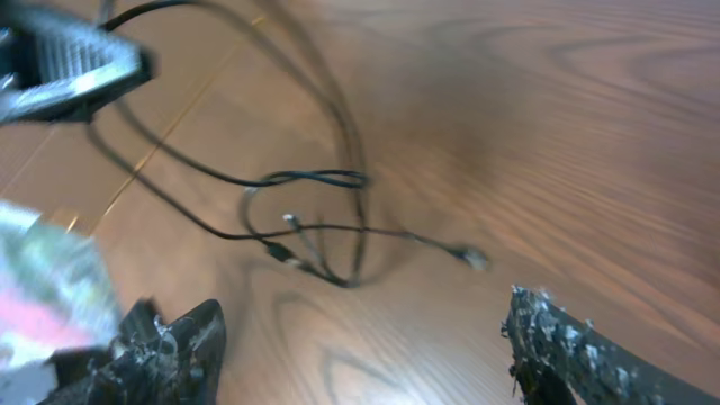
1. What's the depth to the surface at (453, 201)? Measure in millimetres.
Seen from the camera, the surface at (453, 201) lies at a depth of 430 mm.
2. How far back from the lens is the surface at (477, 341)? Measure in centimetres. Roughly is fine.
The surface at (477, 341) lies at roughly 35 cm from the camera.
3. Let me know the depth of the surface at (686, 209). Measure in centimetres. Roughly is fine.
Seen from the camera, the surface at (686, 209) lies at a depth of 32 cm.
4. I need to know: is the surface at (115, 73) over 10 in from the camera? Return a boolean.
false
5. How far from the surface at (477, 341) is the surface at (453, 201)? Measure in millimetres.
As the crow flies, the surface at (453, 201) to the surface at (477, 341) is 156 mm.
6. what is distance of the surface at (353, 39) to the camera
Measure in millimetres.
The camera is separated from the surface at (353, 39) by 671 mm.
